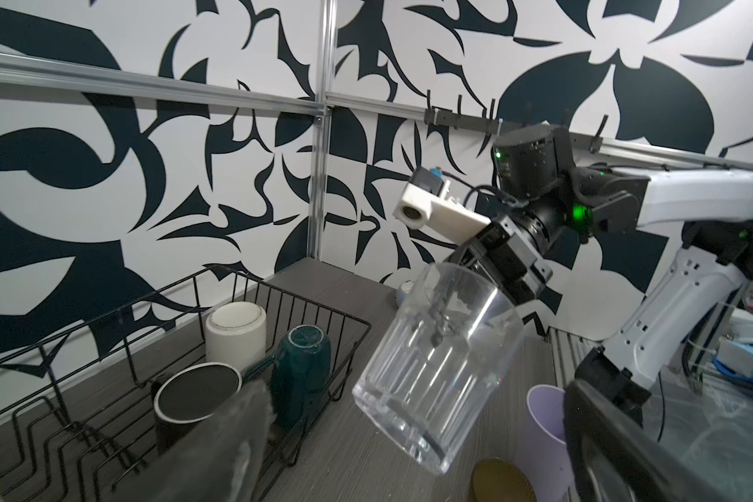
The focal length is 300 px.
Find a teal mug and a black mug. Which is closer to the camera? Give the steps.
Teal mug: at (303, 356), depth ≈ 39.5 cm
Black mug: at (191, 392), depth ≈ 33.1 cm
Compare the depths: 33.1 < 39.5
Closer to the camera: black mug
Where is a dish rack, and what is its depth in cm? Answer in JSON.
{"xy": [52, 432], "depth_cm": 38.5}
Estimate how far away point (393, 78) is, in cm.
79.5
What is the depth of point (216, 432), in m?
0.078
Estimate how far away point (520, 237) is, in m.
0.254
